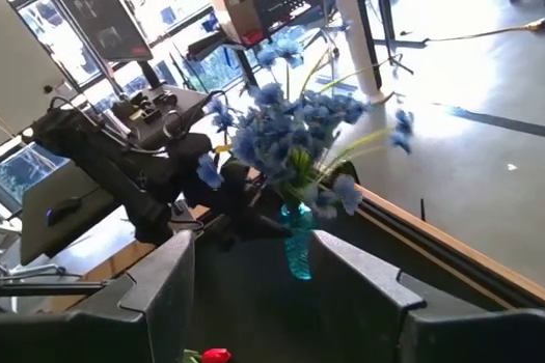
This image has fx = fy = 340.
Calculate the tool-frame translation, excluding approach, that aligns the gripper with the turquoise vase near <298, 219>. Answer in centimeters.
right by 9.4, down by 16.8
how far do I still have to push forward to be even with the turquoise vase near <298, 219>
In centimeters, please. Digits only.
36.0
